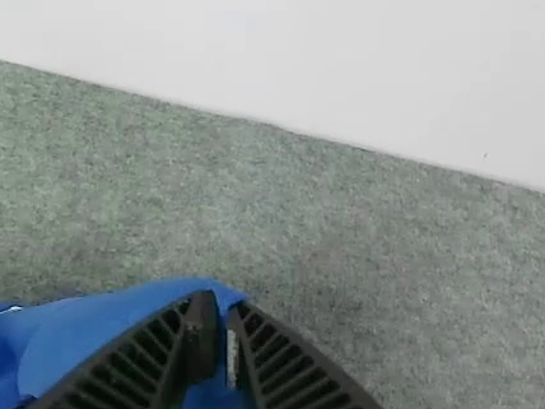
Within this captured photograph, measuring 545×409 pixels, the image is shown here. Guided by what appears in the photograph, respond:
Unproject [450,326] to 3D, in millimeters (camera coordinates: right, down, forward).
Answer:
(136, 94, 442)

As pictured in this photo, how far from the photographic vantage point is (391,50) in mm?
418

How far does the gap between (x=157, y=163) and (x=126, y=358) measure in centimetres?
34.2

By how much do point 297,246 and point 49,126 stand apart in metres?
0.21

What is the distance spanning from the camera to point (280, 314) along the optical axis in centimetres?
40.8

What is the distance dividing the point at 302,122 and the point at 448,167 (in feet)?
0.47

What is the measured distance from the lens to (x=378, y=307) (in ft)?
1.42

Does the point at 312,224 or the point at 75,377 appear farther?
the point at 312,224

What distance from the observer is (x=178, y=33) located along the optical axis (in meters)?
0.42

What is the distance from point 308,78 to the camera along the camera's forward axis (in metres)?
0.45

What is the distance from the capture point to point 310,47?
1.382 feet

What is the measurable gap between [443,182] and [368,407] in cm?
44.3

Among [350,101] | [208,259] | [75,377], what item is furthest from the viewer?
[350,101]

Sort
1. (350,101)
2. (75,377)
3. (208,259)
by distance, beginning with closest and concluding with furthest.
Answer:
1. (75,377)
2. (208,259)
3. (350,101)

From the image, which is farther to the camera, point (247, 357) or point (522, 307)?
point (522, 307)

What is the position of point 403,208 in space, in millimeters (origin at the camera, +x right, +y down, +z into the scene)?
(110, 3, 486)

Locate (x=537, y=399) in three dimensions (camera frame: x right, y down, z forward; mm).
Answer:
(198, 146, 433)

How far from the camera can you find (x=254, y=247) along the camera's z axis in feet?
1.40

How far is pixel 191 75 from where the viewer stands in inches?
17.66

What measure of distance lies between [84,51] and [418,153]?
0.950 ft

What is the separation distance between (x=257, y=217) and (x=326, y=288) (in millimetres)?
75

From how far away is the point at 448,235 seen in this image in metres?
0.48

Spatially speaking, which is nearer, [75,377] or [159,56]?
[75,377]
